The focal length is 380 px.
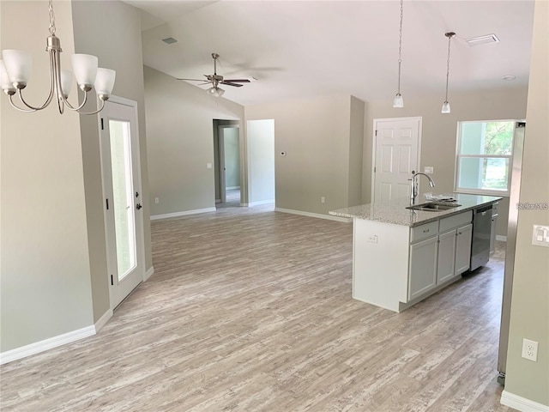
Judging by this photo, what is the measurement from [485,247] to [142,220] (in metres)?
4.22

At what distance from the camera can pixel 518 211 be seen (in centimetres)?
221

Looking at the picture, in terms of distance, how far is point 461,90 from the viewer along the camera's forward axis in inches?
248

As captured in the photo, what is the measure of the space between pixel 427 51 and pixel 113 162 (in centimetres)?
420

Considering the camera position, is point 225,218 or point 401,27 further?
point 225,218

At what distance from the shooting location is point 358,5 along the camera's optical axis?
4.27 meters

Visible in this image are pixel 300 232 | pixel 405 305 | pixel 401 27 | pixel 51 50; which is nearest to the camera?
pixel 51 50

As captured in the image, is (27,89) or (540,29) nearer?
(540,29)

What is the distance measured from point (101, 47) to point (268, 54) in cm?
322

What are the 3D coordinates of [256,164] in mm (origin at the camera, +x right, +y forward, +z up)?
(-458, 9883, 1084)

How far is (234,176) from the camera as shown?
13.2m

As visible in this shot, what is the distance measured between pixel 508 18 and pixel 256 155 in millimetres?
6547

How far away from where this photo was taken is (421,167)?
707cm

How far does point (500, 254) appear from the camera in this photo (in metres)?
5.56

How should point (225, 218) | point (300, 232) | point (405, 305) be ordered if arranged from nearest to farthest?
1. point (405, 305)
2. point (300, 232)
3. point (225, 218)

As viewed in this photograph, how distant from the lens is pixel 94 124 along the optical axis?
10.6 ft

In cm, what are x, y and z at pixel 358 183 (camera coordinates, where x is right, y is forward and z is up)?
(177, 802, 48)

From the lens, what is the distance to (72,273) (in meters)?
3.05

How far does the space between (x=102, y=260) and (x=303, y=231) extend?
4.25 meters

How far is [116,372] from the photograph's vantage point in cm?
267

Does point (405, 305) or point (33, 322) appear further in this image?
point (405, 305)

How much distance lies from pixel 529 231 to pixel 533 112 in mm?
662

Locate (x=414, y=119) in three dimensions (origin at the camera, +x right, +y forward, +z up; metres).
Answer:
(2.61, 7.07, 1.61)
